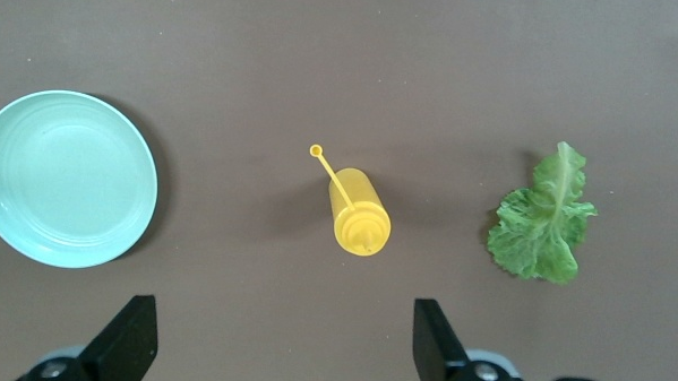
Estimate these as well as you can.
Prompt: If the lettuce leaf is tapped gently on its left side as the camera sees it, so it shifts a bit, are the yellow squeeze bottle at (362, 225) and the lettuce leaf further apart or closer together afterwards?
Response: further apart

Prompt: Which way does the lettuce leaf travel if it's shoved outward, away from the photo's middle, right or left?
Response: right

